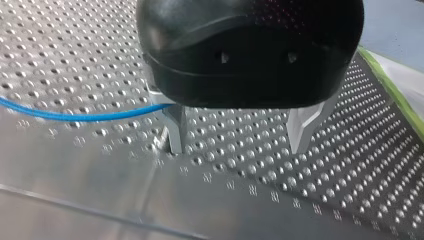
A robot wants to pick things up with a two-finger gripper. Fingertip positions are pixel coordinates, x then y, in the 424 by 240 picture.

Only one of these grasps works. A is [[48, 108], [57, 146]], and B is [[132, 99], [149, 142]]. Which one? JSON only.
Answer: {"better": "B", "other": "slips"}

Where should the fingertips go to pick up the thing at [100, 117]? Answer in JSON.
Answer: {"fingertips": [[99, 110], [105, 133]]}

